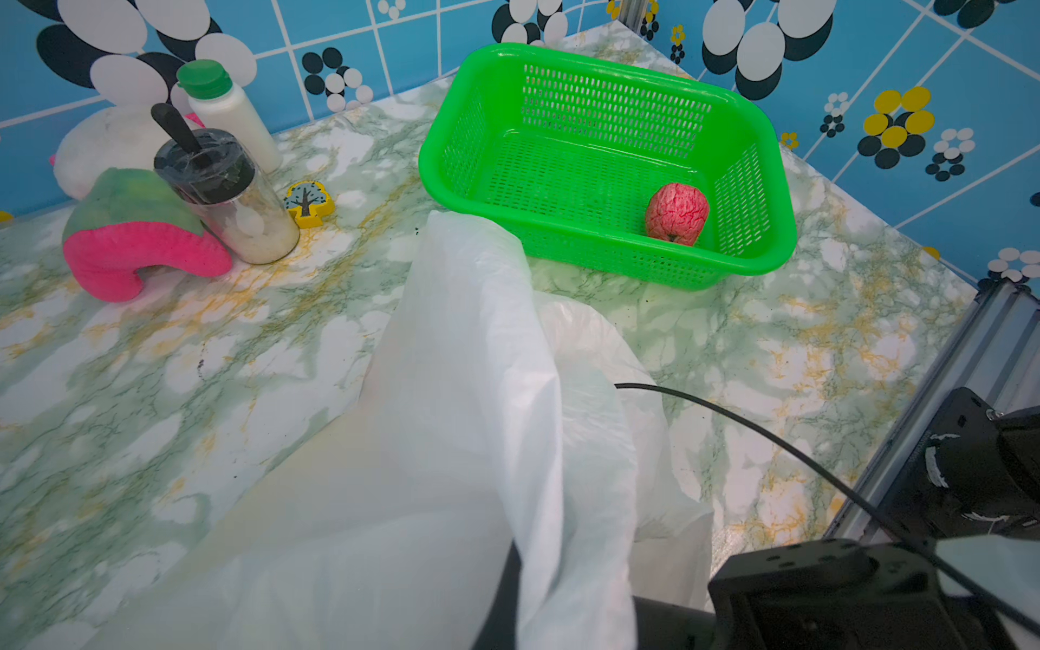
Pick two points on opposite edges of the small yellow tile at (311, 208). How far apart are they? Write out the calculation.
Physical size ≈ 5.8 cm
Edges: (297, 183), (321, 225)
Size in pixels = sqrt((321 - 297)^2 + (225 - 183)^2) = 48 px
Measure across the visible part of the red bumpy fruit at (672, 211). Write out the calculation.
Physical size ≈ 6.7 cm
Edges: (648, 206), (706, 220)
Size in pixels = sqrt((706 - 648)^2 + (220 - 206)^2) = 60 px
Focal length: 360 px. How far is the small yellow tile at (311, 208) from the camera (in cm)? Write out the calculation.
Distance = focal length * physical size / size in pixels = 360 * 5.8 / 48 = 43.5 cm
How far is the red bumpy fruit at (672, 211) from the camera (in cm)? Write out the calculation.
Distance = focal length * physical size / size in pixels = 360 * 6.7 / 60 = 40.2 cm
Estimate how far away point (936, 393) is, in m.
0.397
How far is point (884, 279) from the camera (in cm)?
47.0
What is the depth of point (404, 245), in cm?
42.0
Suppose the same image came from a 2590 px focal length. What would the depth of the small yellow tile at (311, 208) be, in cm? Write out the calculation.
Distance = focal length * physical size / size in pixels = 2590 * 5.8 / 48 = 313.0 cm
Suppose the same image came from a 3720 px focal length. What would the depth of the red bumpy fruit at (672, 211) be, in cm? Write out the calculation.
Distance = focal length * physical size / size in pixels = 3720 * 6.7 / 60 = 415.4 cm
